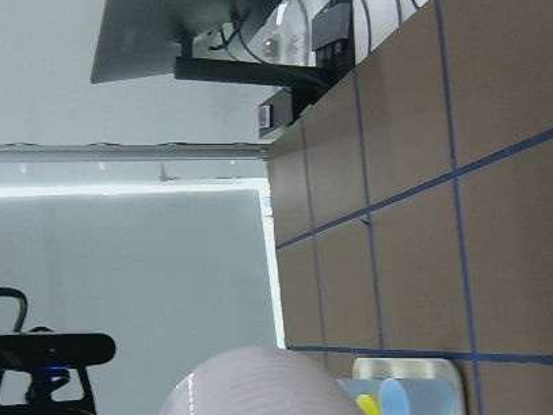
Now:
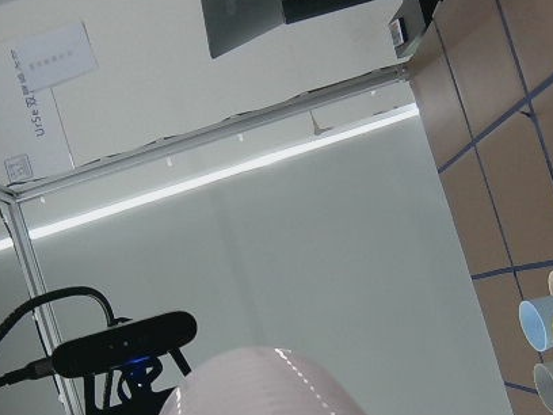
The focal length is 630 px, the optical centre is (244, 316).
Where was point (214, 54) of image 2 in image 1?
[94, 80]
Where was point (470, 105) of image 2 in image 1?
[317, 200]
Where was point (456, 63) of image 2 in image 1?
[312, 160]
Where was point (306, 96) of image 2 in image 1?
[175, 147]
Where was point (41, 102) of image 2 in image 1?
out of view
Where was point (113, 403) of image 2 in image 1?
[16, 401]
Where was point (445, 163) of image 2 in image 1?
[284, 242]
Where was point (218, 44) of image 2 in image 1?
[103, 72]
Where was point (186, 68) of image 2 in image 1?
[47, 77]
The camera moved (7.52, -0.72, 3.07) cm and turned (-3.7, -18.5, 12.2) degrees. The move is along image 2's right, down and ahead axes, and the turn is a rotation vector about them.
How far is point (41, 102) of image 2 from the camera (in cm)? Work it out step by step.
Same point in image 1: out of view, so can't triangulate
Depth ≈ 250.9 cm
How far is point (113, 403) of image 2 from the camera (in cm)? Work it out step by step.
Same point in image 1: (16, 401)
Lens distortion: small
Without the rotation = (16, 401) rotated by (3.7, 18.5, -12.2) degrees = (245, 379)
Disparity in x = 245 − 113 = 132 px
Pixels from centre = 245 − 244 = 1 px
Depth = (focal length × move right − pixels from centre × move ahead) ÷ disparity = (630 × 7.52 − 1 × 3.07) ÷ 132 = (4737.6 − 3.07) ÷ 132 = 4734.53 ÷ 132 = 35.9 cm
